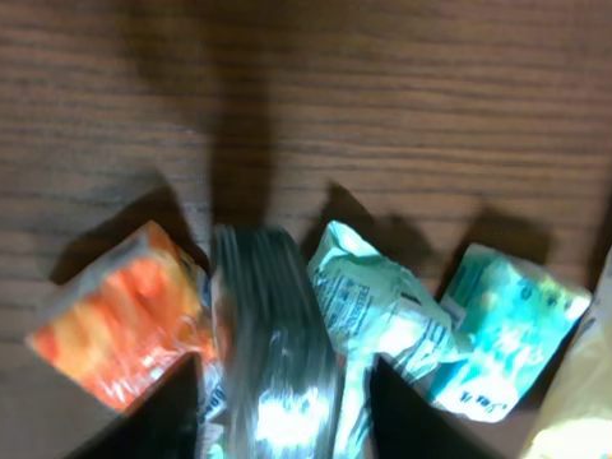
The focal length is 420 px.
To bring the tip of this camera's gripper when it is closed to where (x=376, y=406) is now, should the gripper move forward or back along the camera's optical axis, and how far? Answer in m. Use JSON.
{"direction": "back", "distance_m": 0.018}

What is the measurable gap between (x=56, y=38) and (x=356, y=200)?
0.12 meters

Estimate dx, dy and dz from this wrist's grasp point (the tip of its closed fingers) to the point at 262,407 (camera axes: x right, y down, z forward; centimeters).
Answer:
(-0.2, 0.2, -1.3)

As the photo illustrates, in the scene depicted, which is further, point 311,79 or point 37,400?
point 37,400

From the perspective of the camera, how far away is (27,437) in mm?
172

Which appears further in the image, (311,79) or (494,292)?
(494,292)

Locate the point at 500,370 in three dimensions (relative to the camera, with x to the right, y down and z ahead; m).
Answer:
(0.081, 0.059, 0.176)

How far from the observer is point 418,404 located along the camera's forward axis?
71mm

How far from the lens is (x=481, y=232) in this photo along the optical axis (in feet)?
0.62

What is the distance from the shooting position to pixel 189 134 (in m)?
0.14

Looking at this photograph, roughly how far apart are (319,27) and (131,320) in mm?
116

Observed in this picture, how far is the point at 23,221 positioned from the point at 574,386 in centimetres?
25.2

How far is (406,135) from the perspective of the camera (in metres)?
0.16

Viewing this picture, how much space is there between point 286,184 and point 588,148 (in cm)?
13.4

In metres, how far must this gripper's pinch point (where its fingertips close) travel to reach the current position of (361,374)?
0.07

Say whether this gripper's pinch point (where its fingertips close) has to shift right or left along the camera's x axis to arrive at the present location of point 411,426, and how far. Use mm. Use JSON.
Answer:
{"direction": "right", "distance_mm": 23}

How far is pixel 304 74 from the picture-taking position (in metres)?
0.14

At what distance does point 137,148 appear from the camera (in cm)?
13.9

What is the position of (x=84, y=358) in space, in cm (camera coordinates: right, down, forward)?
(-7.2, 4.2, 12.9)

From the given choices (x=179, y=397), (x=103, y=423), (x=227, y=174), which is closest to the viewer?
(x=179, y=397)

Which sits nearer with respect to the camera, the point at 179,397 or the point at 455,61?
the point at 179,397

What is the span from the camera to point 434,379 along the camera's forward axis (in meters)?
0.18

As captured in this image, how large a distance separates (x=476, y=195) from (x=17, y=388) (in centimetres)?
20.8

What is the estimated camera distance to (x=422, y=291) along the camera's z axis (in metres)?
0.16

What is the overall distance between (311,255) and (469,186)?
0.239 feet

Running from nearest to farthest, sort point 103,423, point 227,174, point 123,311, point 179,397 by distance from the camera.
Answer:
point 179,397 → point 123,311 → point 227,174 → point 103,423

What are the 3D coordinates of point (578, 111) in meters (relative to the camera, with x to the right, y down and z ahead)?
(0.113, -0.049, 0.178)
